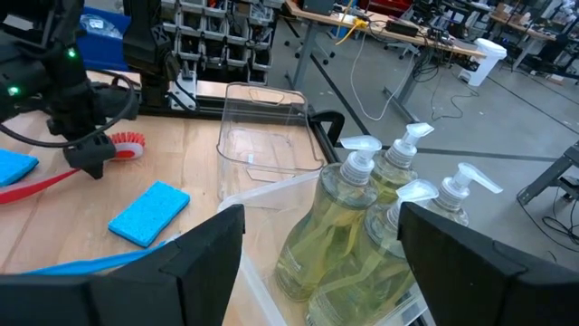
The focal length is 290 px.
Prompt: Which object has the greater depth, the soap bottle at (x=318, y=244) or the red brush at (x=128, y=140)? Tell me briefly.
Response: the red brush

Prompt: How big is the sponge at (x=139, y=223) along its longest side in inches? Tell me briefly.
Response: around 4.0in

